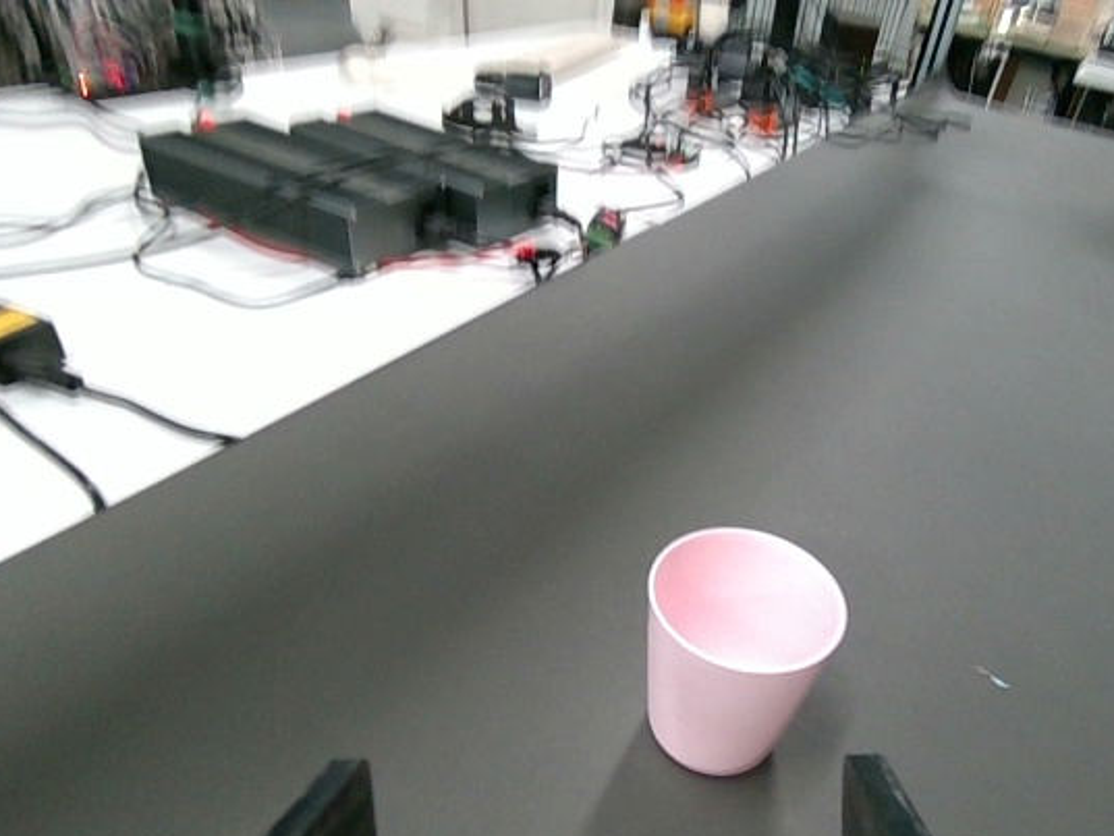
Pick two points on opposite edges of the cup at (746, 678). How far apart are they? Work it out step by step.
Actual size ≈ 9.7 cm
Edges: (746, 530), (746, 768)
Size in the image = 768 − 530 = 238 px
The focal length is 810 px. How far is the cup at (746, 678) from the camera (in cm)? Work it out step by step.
Depth = focal length × actual size / size in the image = 810 × 9.7 / 238 = 33.0 cm
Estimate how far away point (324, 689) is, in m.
0.341
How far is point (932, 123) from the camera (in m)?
1.427
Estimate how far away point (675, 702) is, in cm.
30.8
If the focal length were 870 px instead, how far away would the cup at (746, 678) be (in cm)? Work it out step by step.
Depth = focal length × actual size / size in the image = 870 × 9.7 / 238 = 35.5 cm
